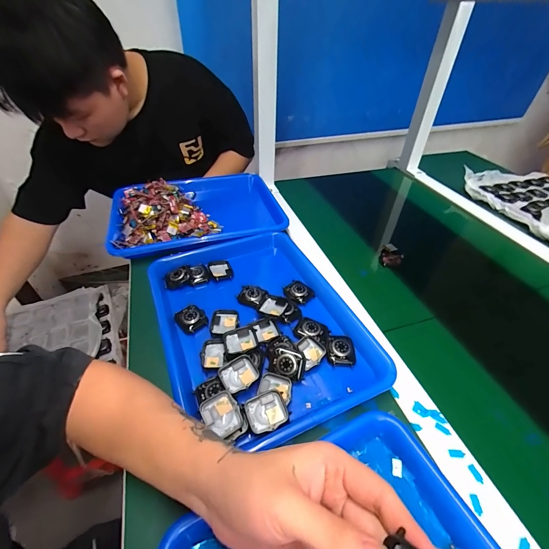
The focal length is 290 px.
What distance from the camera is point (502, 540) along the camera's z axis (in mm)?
257

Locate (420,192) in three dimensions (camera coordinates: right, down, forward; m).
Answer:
(0.411, -0.232, 0.827)

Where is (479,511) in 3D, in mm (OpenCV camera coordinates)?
(190, 220, 272)

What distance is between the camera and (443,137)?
1.463 m

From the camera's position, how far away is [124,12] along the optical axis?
2.295 ft

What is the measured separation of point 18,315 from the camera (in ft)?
2.564

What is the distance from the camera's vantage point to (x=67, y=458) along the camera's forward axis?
0.760 m

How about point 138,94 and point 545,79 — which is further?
point 545,79

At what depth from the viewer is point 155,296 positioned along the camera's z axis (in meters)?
0.467

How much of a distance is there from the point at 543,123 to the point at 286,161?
131.1 cm

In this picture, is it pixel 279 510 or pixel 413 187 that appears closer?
pixel 279 510

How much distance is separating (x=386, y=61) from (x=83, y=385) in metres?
1.231

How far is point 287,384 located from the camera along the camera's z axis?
34.4cm

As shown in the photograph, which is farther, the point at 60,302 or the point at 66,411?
the point at 60,302

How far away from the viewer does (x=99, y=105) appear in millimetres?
546

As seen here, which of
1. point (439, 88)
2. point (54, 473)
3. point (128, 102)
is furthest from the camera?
point (54, 473)

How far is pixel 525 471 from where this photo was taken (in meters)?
0.317

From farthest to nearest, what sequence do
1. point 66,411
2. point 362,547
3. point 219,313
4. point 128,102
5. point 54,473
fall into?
point 54,473
point 128,102
point 219,313
point 66,411
point 362,547

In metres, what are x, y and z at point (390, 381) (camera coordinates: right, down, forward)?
(0.133, 0.123, 0.336)

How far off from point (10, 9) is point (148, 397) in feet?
1.957

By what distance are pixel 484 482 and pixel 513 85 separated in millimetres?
1632

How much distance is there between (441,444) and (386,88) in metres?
1.224

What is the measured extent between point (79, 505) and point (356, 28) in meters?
1.557
